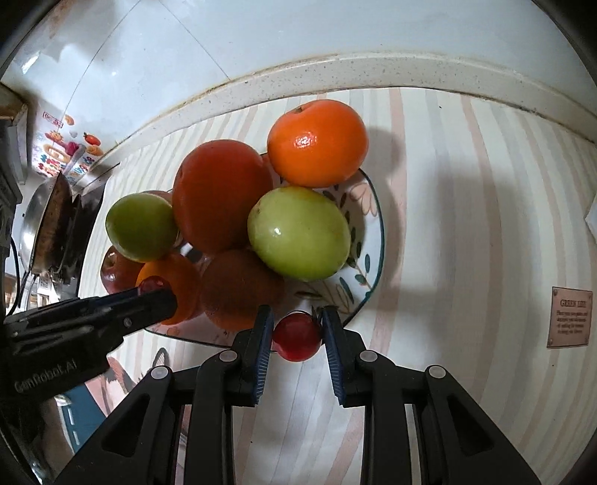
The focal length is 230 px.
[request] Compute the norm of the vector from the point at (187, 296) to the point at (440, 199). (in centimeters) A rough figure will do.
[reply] That's roughly 21 centimeters.
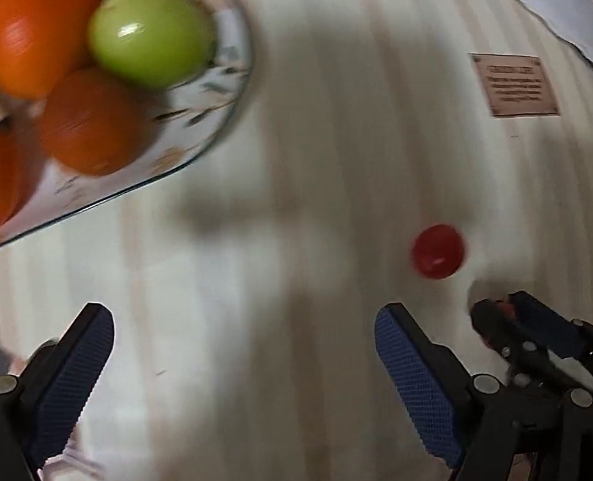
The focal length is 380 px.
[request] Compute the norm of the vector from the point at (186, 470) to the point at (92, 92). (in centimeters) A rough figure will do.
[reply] That's roughly 21 centimeters.
